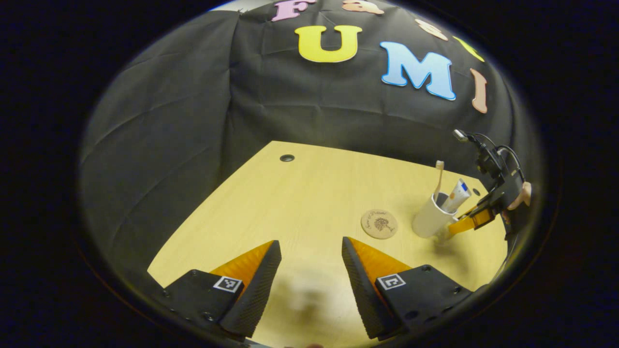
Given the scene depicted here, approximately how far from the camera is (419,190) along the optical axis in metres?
0.470

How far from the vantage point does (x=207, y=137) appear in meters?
0.751

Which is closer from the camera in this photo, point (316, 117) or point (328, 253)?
point (328, 253)

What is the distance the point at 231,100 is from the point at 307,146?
636 millimetres

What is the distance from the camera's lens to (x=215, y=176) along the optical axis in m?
0.934

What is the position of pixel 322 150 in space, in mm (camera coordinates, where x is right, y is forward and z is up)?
(63, 712, 151)

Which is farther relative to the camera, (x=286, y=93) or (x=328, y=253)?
(x=286, y=93)

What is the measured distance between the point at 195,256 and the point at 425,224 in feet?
1.845

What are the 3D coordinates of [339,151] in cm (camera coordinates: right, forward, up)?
(14.1, 71.2, 14.7)

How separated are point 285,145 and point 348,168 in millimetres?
352

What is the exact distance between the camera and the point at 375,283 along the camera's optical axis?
65 millimetres

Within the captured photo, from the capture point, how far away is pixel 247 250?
283 mm

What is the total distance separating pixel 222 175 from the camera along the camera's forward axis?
1.009 m

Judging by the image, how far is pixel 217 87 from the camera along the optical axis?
2.120 feet

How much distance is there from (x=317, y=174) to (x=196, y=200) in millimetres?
799

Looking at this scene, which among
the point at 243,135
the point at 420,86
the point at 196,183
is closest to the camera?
the point at 420,86

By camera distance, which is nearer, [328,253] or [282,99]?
[328,253]

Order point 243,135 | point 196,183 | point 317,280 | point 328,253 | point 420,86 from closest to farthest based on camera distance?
1. point 317,280
2. point 328,253
3. point 420,86
4. point 196,183
5. point 243,135

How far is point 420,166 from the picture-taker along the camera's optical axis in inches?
24.70

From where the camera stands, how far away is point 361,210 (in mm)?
398

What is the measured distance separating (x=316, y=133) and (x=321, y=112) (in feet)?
0.429

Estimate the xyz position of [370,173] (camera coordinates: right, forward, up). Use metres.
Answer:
(0.233, 0.557, 0.022)

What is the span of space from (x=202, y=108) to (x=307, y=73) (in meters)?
0.601
